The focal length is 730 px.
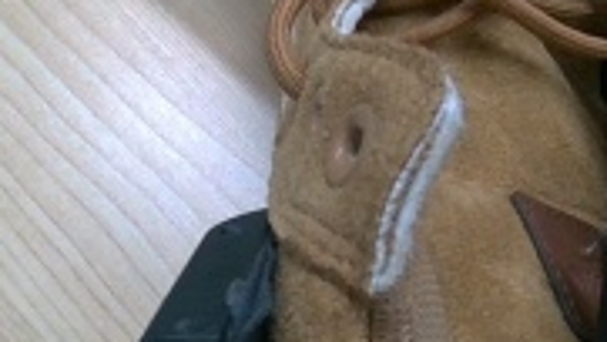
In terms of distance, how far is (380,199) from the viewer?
0.269 feet

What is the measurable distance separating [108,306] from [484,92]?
0.138 metres

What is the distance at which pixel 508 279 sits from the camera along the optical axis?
0.122 m

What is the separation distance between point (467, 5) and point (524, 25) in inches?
0.55

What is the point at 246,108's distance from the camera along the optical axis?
26.4cm

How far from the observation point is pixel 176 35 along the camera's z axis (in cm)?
28.2

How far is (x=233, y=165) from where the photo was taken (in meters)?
0.254

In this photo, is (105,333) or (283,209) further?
(105,333)

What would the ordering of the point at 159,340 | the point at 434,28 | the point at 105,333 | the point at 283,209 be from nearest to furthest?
the point at 159,340 < the point at 283,209 < the point at 434,28 < the point at 105,333

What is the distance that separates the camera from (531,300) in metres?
0.119

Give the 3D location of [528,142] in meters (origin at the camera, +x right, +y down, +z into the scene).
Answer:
(0.049, -0.006, 0.154)

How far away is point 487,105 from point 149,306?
128mm

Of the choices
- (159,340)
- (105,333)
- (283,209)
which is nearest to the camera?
(159,340)

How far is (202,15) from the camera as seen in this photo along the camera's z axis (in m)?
0.286

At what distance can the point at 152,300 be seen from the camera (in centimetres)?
23.2

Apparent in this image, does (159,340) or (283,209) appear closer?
(159,340)

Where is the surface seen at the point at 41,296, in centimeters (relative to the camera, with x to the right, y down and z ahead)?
(-8.1, 4.0, 23.6)

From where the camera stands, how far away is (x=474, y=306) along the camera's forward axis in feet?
0.377

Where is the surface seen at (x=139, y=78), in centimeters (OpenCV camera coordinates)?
(-5.8, -3.3, 27.3)

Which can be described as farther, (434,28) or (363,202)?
(434,28)

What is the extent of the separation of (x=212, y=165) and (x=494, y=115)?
0.122 metres

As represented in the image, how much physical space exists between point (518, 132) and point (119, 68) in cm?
16.7

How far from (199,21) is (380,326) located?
21.9 centimetres
